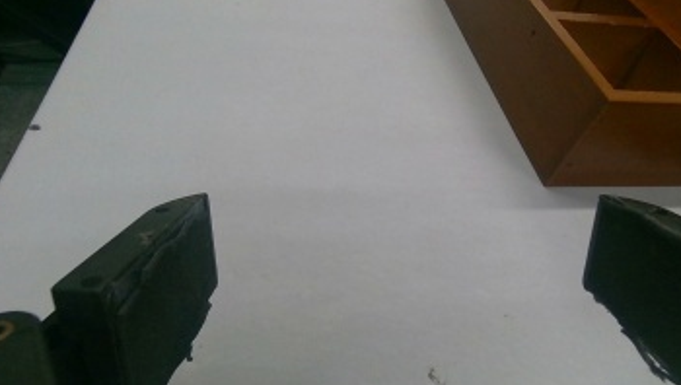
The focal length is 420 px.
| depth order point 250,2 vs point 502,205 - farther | Point 250,2 |
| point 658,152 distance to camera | 0.183 metres |
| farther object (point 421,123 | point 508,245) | Point 421,123 |
